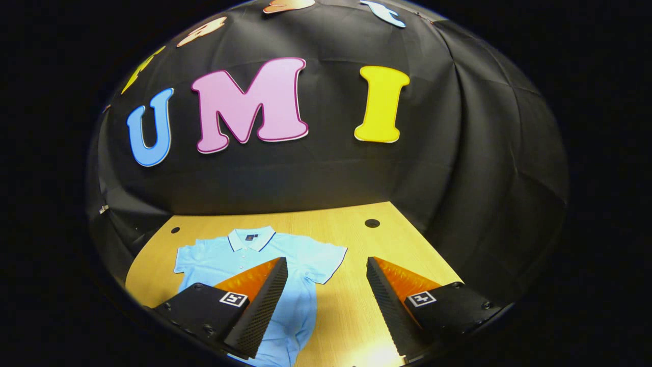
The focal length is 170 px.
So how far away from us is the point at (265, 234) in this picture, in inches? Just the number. 19.9
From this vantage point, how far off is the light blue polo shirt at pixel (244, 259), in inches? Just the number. 15.3
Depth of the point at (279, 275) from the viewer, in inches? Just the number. 4.6
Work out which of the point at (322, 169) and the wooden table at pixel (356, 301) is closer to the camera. wooden table at pixel (356, 301)
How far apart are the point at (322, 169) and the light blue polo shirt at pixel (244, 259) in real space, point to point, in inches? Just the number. 16.2
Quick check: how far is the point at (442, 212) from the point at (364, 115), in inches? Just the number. 21.6
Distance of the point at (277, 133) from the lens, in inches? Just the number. 17.4
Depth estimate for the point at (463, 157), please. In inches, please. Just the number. 18.6
